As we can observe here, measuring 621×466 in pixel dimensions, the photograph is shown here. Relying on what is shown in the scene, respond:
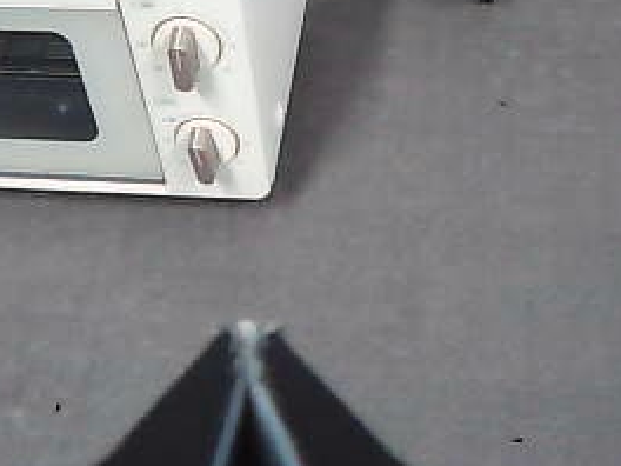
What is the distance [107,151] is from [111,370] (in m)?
0.127

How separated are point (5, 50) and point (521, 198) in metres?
0.321

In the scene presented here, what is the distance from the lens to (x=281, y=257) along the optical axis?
0.644m

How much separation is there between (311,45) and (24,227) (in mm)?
242

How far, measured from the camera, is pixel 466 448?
1.853 feet

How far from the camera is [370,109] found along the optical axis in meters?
0.715

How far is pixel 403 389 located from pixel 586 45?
300mm

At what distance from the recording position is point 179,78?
0.548 metres

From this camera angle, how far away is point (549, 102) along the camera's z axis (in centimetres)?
71.1

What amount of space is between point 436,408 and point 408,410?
0.049 feet

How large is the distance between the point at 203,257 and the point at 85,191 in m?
0.097

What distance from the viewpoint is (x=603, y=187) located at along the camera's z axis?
0.665m

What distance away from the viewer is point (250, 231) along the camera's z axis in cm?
65.6

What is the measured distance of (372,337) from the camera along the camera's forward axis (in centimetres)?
60.7

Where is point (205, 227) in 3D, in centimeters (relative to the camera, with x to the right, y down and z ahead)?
(-6.5, -0.4, 66.0)

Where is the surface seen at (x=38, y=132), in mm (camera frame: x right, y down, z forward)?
(-161, -59, 617)

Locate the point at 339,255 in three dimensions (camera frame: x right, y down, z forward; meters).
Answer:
(0.018, 0.013, 0.643)

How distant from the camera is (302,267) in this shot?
2.098 feet
